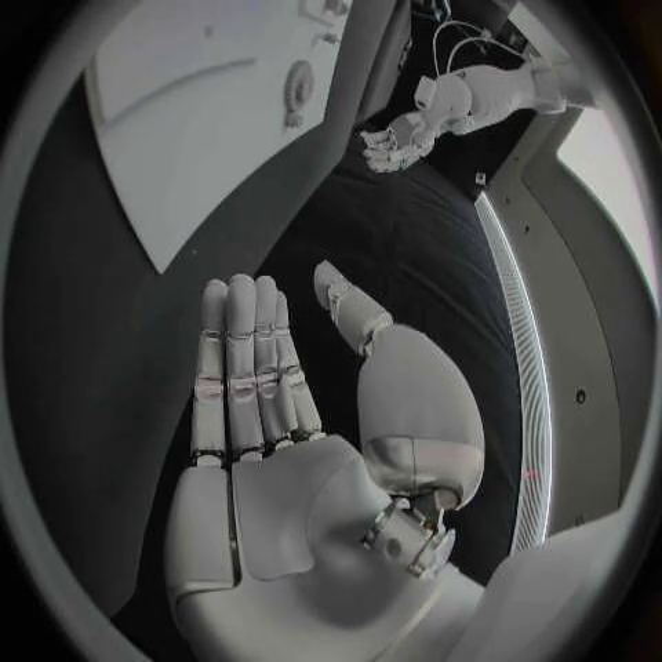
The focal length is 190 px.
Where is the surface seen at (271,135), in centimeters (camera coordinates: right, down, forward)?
(-7.4, -20.8, 18.9)

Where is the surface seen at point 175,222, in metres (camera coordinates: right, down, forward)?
(-0.133, -0.076, 0.120)

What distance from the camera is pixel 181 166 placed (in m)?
0.098

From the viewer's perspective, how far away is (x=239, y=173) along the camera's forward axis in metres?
0.176

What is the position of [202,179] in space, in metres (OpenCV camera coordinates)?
(-0.117, -0.113, 0.128)

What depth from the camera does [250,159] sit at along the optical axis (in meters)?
0.180

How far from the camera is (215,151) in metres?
0.125

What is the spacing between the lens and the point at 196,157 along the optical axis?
4.27 inches

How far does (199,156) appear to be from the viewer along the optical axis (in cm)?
11.0

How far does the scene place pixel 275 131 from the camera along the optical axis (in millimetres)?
191

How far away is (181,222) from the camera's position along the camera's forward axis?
0.127 m

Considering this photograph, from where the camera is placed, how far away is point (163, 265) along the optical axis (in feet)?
0.415
